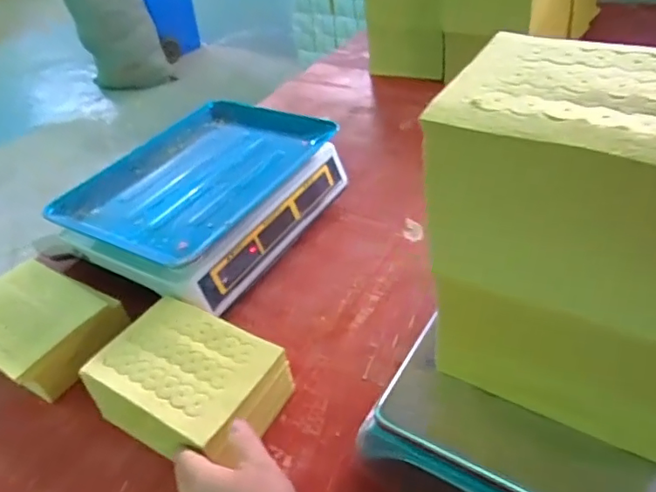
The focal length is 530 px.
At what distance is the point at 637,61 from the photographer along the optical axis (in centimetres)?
28.9

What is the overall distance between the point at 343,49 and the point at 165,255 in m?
0.79

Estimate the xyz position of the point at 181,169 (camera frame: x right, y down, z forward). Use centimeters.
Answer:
(-19.4, -10.1, 69.8)

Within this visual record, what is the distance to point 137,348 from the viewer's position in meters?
0.50

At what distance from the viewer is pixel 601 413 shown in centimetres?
34.1

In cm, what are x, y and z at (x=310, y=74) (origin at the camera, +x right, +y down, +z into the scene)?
(-3.5, -35.2, 108.6)

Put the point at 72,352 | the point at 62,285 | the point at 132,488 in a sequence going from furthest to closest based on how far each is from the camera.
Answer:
the point at 62,285 → the point at 72,352 → the point at 132,488

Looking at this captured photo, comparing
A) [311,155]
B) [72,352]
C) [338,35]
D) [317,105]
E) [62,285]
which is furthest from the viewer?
[338,35]

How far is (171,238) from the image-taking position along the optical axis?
1.882 feet

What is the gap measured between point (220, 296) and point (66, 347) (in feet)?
0.54

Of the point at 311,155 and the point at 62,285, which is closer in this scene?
the point at 62,285

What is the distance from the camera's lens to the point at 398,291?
616 millimetres

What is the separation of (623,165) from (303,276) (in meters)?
0.45

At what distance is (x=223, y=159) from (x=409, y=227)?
0.26m

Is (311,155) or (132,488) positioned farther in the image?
(311,155)

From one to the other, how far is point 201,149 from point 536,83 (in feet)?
1.75

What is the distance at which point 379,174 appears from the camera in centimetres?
83.1

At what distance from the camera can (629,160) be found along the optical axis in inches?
9.29

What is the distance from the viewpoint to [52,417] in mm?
541

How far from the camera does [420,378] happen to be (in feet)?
1.34

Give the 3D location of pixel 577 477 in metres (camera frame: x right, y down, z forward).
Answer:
(0.171, 0.159, 0.363)

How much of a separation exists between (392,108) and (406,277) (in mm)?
439

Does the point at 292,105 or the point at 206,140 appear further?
the point at 292,105
